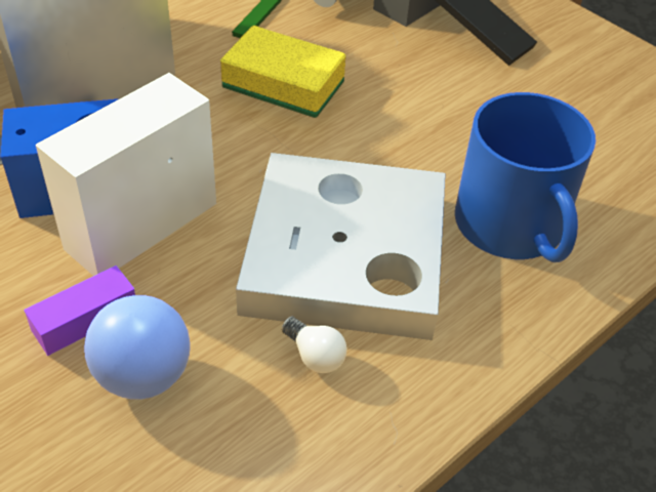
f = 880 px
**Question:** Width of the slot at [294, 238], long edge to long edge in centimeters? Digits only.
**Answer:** 0.5

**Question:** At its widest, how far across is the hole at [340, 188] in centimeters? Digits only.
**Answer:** 3.5

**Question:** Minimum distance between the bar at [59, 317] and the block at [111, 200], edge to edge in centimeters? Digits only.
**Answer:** 1.4

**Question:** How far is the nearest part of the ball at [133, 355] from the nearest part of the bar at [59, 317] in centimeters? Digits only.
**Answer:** 2.0

